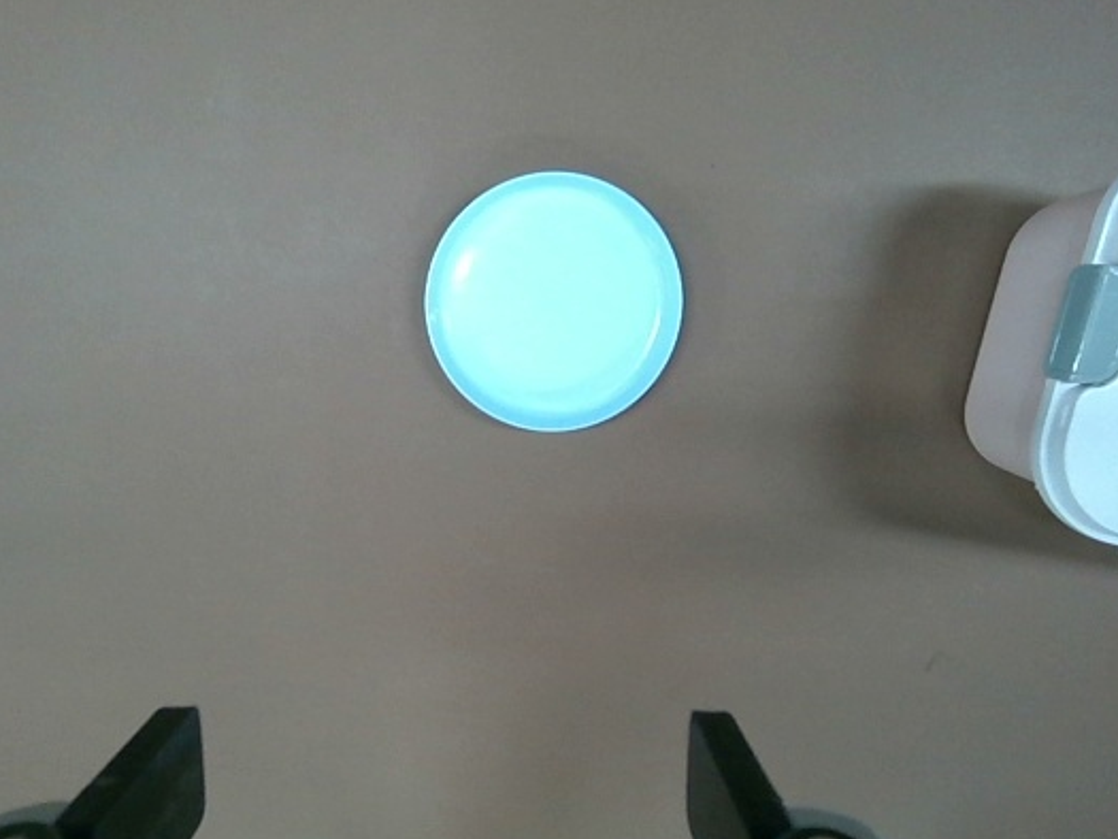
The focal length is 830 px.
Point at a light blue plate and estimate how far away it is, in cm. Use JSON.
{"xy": [554, 303], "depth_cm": 60.6}
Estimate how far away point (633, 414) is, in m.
0.63
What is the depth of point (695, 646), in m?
0.66
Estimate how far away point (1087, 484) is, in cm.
46.7
